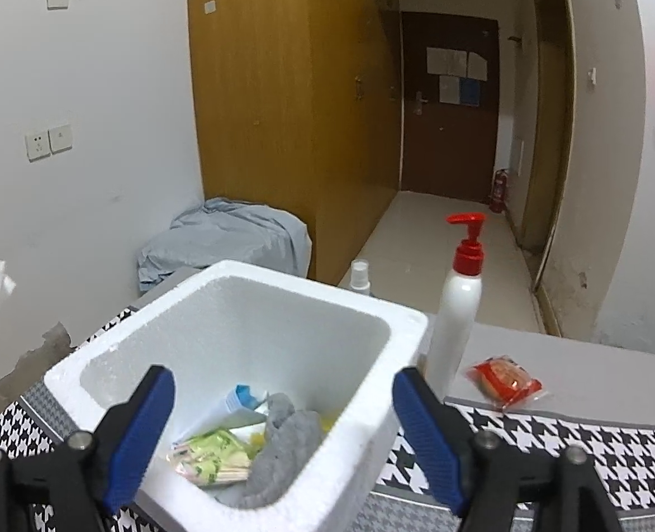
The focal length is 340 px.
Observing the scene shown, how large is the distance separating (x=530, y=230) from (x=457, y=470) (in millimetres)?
2904

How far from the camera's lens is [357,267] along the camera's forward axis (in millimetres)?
345

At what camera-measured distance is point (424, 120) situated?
3.362 m

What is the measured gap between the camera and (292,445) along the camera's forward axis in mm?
219

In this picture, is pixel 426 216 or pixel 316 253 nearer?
pixel 316 253

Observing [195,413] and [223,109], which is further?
[223,109]

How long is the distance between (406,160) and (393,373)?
12.382 feet

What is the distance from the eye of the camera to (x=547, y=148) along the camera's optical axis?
2.102 metres

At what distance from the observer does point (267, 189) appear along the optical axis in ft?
4.867

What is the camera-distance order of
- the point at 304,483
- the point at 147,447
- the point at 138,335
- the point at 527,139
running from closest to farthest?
the point at 147,447 → the point at 304,483 → the point at 138,335 → the point at 527,139

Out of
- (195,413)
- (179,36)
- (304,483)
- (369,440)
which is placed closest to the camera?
(304,483)

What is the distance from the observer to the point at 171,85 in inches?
48.10

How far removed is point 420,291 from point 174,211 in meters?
1.401

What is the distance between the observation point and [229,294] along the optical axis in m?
0.260

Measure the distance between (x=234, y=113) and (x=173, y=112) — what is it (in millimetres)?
272

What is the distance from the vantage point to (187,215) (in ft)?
4.831

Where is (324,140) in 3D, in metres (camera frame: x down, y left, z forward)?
(-0.550, 0.001, 1.437)

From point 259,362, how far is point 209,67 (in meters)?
1.464

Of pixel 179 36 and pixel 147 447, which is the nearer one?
pixel 147 447

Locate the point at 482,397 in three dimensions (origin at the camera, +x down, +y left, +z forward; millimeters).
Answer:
(145, -180, 341)

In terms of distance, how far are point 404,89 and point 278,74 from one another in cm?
257.0

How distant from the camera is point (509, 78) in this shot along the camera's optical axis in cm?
280.2

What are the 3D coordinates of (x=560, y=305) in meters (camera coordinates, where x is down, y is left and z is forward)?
(0.188, -1.235, 1.489)
